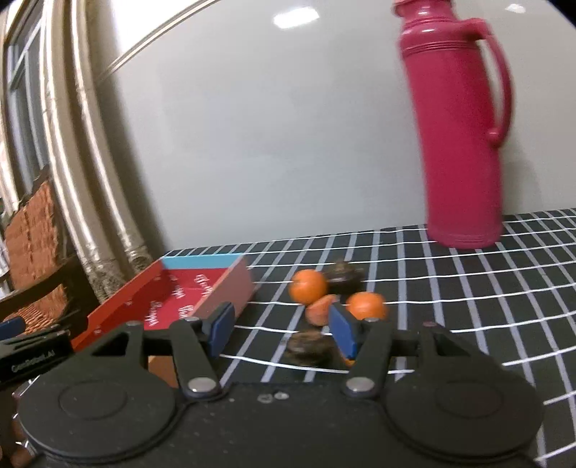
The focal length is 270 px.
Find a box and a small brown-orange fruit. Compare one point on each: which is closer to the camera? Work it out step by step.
Box: pixel (175, 288), depth ≈ 41.3 cm
Small brown-orange fruit: pixel (309, 286), depth ≈ 28.3 cm
Comparison: 28.3 < 41.3
Closer: small brown-orange fruit
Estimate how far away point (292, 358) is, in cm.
21.1
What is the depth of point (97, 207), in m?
0.570
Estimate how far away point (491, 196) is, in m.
0.269
